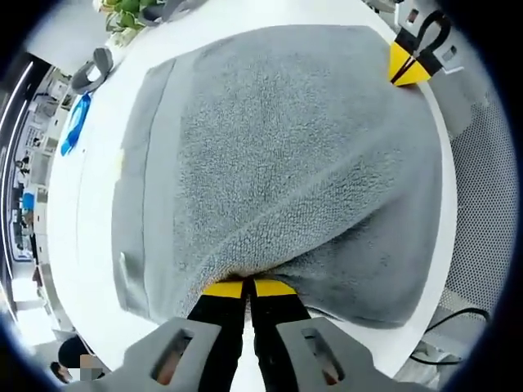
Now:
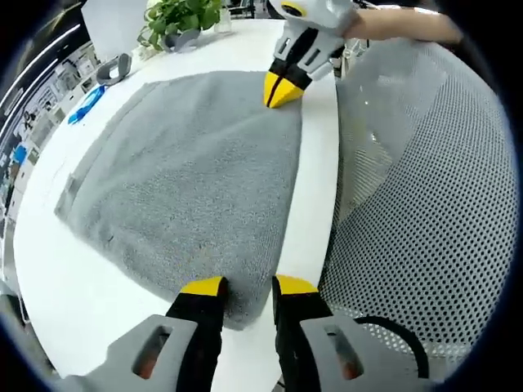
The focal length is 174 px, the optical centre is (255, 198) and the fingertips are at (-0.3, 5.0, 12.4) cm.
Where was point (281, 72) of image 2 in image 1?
[412, 50]
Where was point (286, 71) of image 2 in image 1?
[417, 52]
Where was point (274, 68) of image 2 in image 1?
[402, 41]
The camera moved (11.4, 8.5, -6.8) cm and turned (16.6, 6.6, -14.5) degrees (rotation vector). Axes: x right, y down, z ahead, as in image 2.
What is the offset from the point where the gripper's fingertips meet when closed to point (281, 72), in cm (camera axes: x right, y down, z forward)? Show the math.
Same point in image 1: (412, 50)
Lens distortion: too large to triangulate
Estimated depth ≈ 16.9 cm
Right of the camera ≈ 3.1 cm
Down from the camera ≈ -15.5 cm
Offset = (right, down, depth) - fingertips = (3.1, -15.5, 16.9) - (-0.3, 5.0, 12.4) = (3.4, -20.5, 4.5) cm
Between the fingers? no
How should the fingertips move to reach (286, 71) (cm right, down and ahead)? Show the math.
Same point in image 1: (417, 52)
Lens distortion: too large to triangulate
Estimated depth ≈ 16.7 cm
Right of the camera ≈ 3.7 cm
Down from the camera ≈ -15.5 cm
Offset = (right, down, depth) - fingertips = (3.7, -15.5, 16.7) - (-0.3, 5.0, 12.4) = (4.0, -20.5, 4.3) cm
Between the fingers? no
